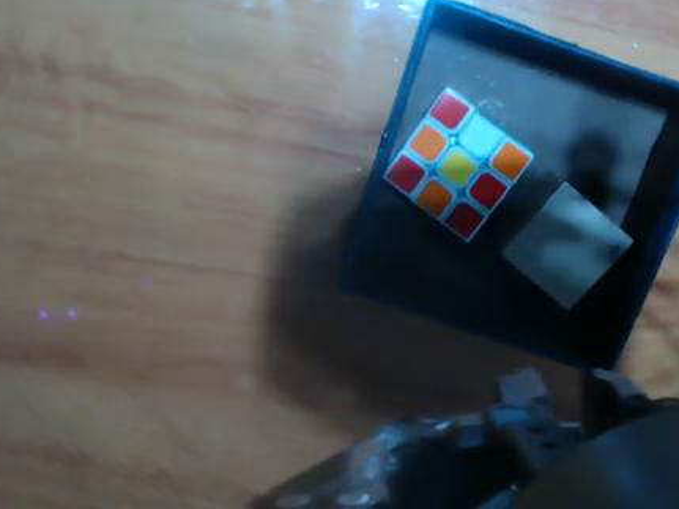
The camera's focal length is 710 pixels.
In this picture, how far from the camera is the grey block at 572,241? (Unit: centimeters) Answer in JSON.

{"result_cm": 36.5}

More than 2 centimetres wide: is that true of the grey block at 572,241? Answer in JSON.

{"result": true}

Let me know whether the multicoloured puzzle cube at 456,169 exceeds 10 centimetres in width. Answer in JSON.

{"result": false}

Distance of the multicoloured puzzle cube at 456,169 from the lens? (Unit: centimeters) Answer in JSON.

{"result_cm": 34.8}

What's the 3D distance the grey block at 572,241 to the multicoloured puzzle cube at 456,169? (Unit: centimeters) Answer in JSON.

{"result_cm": 7.2}

